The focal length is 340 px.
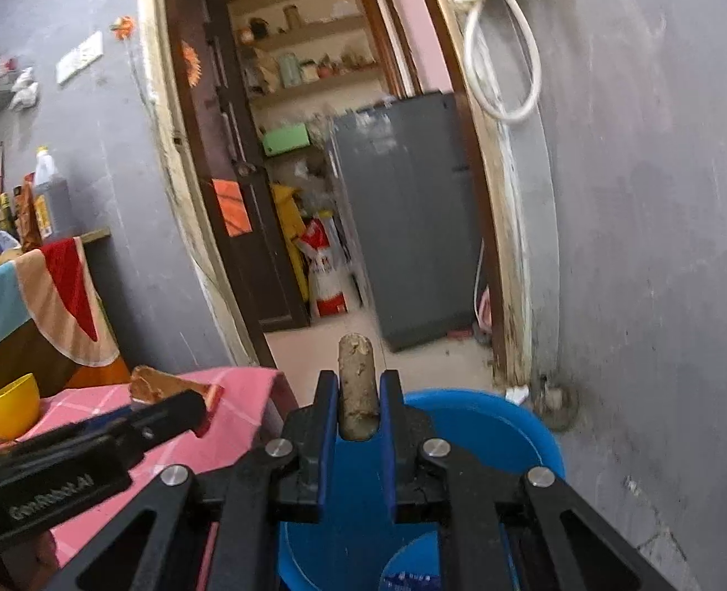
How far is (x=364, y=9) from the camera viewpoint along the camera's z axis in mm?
1469

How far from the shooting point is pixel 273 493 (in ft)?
0.21

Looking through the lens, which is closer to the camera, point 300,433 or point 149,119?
point 300,433

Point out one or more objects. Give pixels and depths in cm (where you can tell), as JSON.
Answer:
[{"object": "wrapper", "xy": [163, 383], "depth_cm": 15.0}, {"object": "yellow bowl", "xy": [11, 405]}, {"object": "blue bucket", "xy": [479, 427], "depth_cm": 32.9}]

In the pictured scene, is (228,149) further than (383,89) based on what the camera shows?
No

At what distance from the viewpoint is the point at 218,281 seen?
74.3 centimetres

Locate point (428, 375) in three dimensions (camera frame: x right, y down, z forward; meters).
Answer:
(0.212, 0.261, 1.075)

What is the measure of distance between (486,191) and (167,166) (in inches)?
29.40

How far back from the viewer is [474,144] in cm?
72.6

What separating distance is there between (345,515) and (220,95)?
1639mm

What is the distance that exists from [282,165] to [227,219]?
0.42 metres

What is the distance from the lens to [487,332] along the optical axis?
1.12 meters

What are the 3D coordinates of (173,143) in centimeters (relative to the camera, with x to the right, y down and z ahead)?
(-42.3, -34.2, 61.8)

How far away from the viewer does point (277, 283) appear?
5.200ft

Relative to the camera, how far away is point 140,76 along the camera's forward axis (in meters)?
0.54

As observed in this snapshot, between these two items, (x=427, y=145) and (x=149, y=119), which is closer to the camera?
(x=149, y=119)

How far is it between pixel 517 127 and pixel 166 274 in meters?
0.87

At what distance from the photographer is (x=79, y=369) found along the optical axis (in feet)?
1.63
